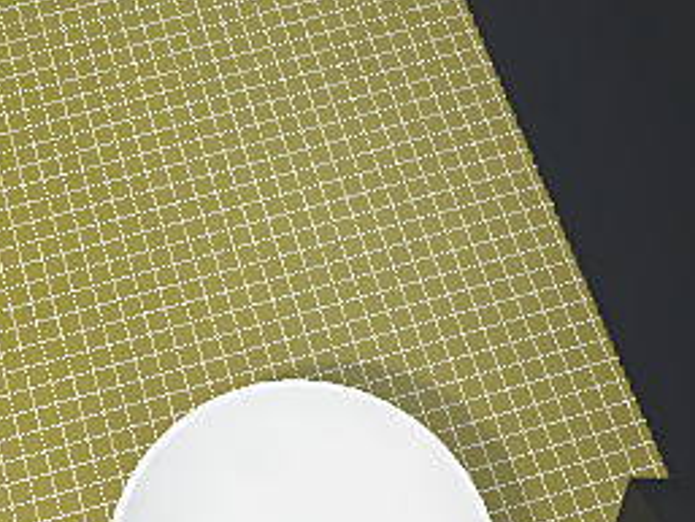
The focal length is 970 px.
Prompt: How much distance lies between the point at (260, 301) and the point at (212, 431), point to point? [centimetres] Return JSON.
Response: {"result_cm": 7.1}

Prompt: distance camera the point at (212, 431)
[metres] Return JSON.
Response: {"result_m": 0.395}

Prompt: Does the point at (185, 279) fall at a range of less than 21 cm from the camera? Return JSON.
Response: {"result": false}

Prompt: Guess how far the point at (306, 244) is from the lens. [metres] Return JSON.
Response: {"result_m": 0.454}

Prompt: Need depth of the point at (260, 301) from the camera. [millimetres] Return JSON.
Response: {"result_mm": 441}

